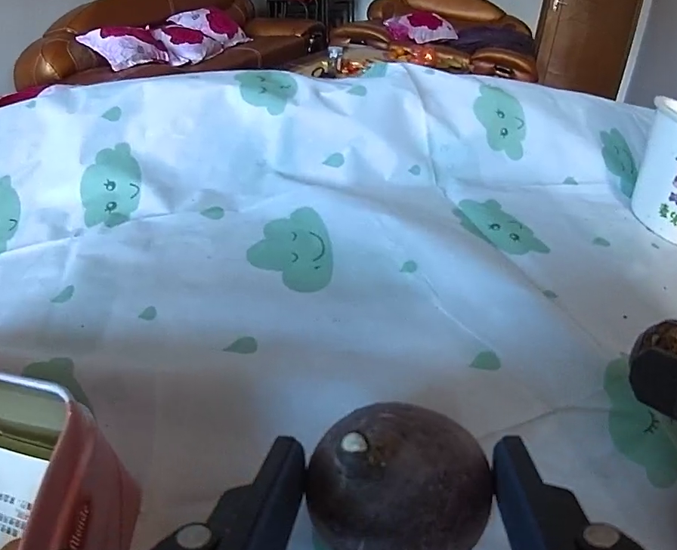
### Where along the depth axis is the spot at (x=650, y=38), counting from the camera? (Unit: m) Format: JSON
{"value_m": 2.938}

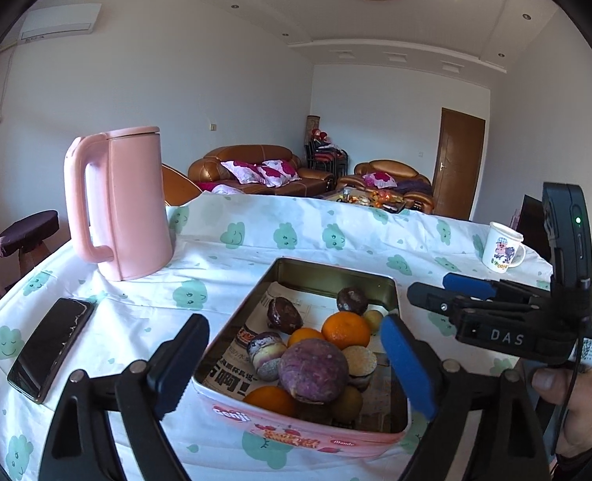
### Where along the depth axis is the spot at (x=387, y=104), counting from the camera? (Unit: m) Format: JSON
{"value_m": 3.743}

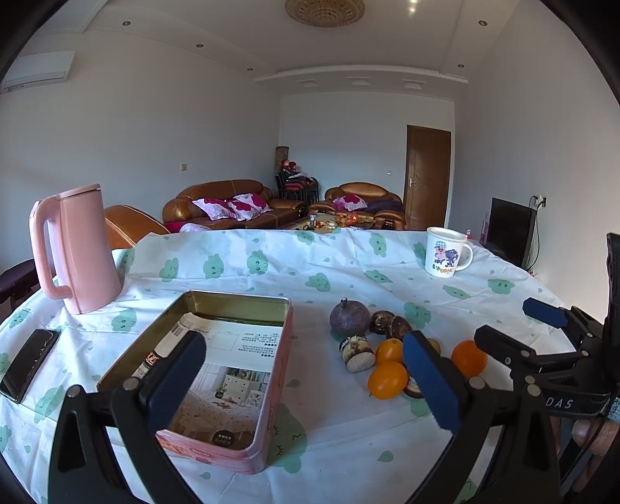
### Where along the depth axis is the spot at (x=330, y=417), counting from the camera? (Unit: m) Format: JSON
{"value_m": 0.179}

